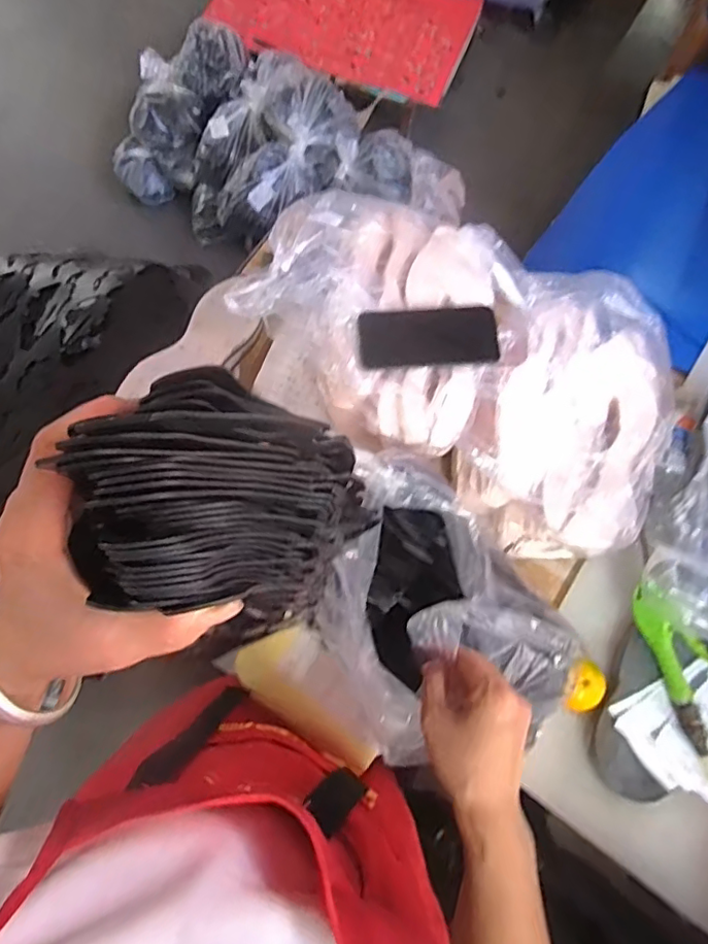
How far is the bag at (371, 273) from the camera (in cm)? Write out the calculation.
Endpoints: (286, 209), (502, 373)
Real span ≈ 35.2 cm
Span in pixels = √((502 - 286)² + (373 - 209)²) = 271 px
Focal length ≈ 580 px
Distance from the camera = focal length · real span / span in pixels = 580 · 35.2 / 271 = 75.3 cm
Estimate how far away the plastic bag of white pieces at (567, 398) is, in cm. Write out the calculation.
Endpoints: (562, 272), (562, 559)
Real span ≈ 36.1 cm
Span in pixels = 559 - 272 = 287 px
Distance from the camera = focal length · real span / span in pixels = 580 · 36.1 / 287 = 73.0 cm
